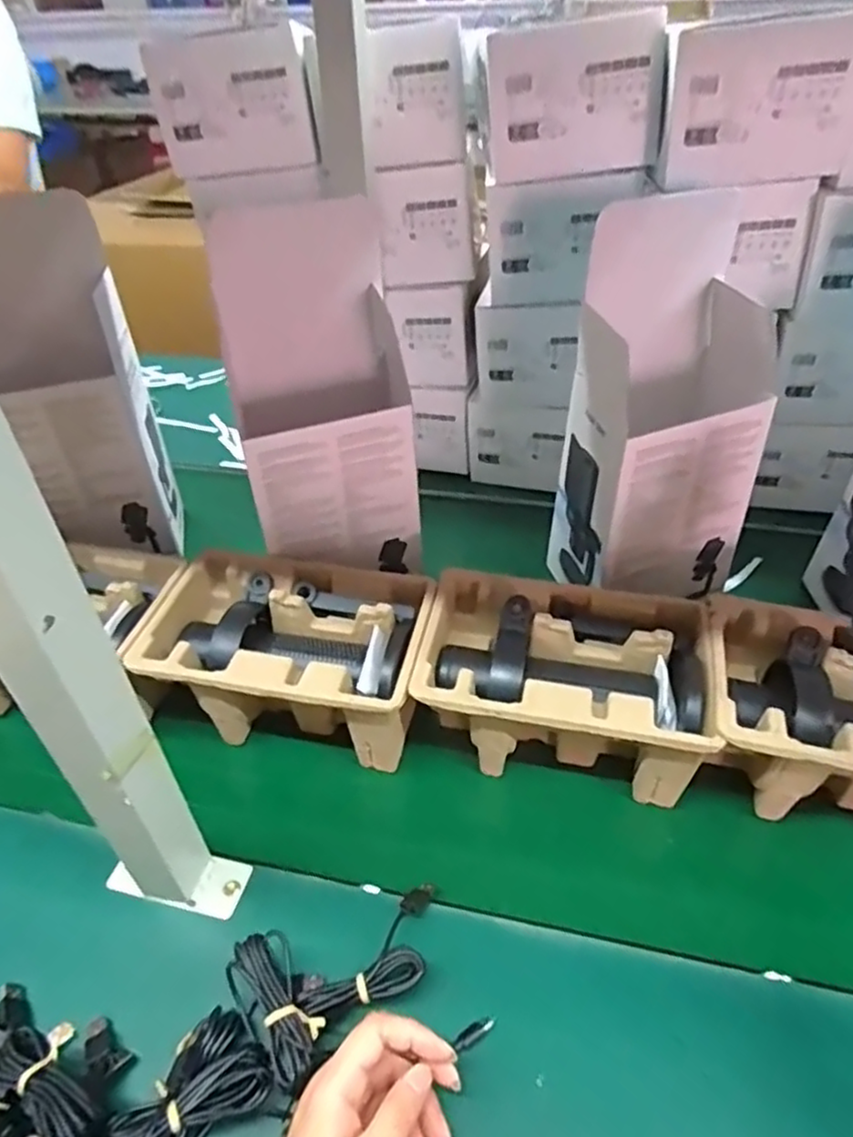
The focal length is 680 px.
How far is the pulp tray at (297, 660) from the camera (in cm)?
58.9
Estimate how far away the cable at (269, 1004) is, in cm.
41.2
